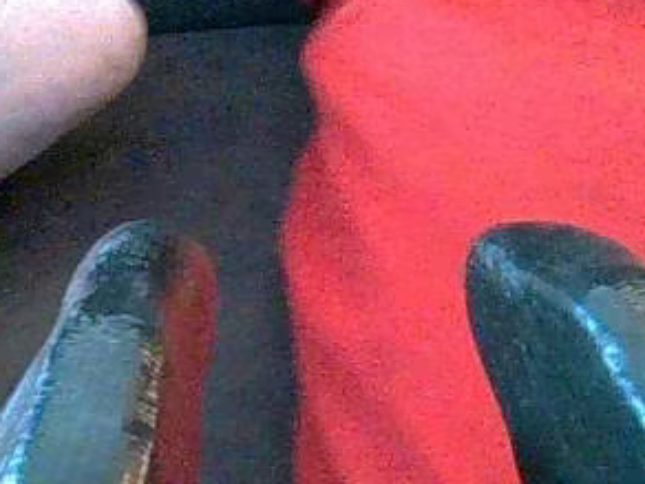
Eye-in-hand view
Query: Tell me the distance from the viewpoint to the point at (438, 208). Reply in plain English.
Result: Roughly 26.8 centimeters from the viewpoint.
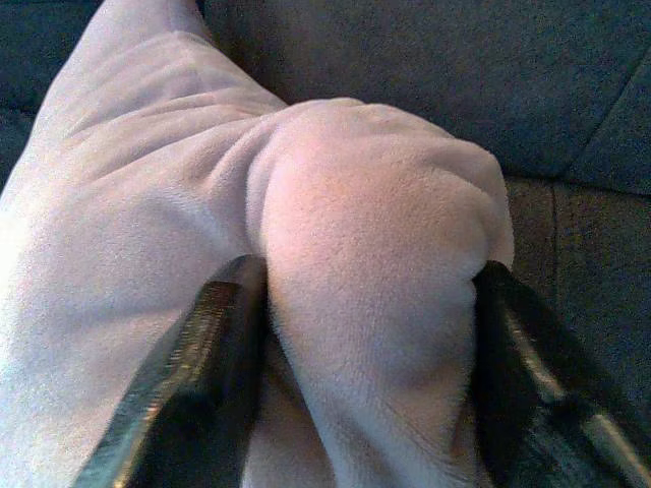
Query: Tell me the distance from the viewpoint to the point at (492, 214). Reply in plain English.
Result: Roughly 8.2 centimeters from the viewpoint.
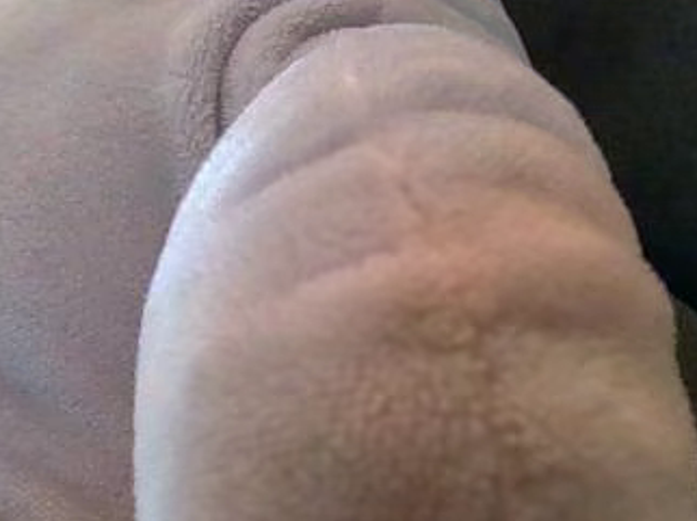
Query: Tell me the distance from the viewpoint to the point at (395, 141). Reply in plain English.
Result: Roughly 6.8 centimeters from the viewpoint.
